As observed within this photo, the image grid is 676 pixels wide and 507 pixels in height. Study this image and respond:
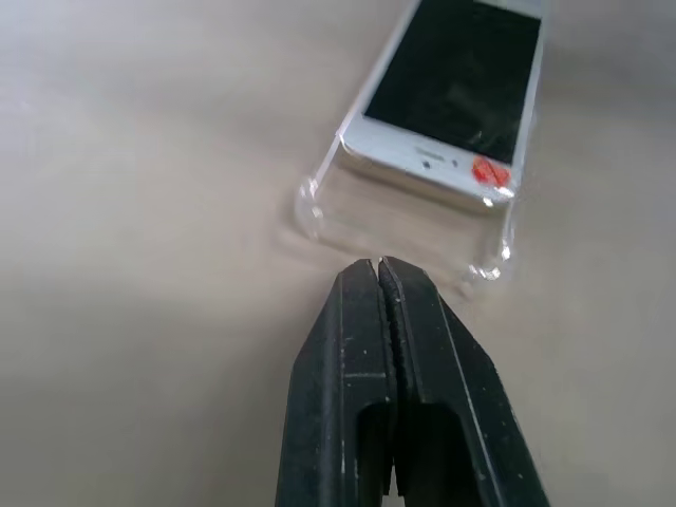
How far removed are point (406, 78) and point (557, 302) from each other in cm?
9.1

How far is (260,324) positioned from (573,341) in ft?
0.247

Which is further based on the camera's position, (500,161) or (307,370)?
(500,161)

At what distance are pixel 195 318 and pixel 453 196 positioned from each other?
0.260ft

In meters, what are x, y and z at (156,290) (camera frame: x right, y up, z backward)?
(-0.043, -0.009, -0.099)

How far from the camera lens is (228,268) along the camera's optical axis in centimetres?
10.5

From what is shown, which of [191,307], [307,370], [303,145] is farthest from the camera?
[303,145]

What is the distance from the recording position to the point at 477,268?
0.369ft

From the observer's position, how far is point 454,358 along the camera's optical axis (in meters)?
0.063

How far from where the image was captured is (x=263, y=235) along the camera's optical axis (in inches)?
4.42

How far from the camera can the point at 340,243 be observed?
114mm

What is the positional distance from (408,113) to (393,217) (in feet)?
0.132

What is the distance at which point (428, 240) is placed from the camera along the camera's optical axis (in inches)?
4.59

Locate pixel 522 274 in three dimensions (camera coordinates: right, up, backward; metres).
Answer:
(0.050, -0.005, -0.112)

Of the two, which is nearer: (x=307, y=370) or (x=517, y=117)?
(x=307, y=370)

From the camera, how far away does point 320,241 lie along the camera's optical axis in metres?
0.113

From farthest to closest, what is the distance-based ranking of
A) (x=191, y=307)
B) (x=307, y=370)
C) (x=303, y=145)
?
(x=303, y=145) → (x=191, y=307) → (x=307, y=370)

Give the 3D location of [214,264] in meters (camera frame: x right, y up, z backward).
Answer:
(-0.031, -0.002, -0.105)

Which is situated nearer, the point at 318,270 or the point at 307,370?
the point at 307,370

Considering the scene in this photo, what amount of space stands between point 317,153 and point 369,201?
24 millimetres

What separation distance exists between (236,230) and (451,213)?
62mm

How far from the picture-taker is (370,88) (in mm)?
143

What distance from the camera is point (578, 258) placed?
0.378 ft
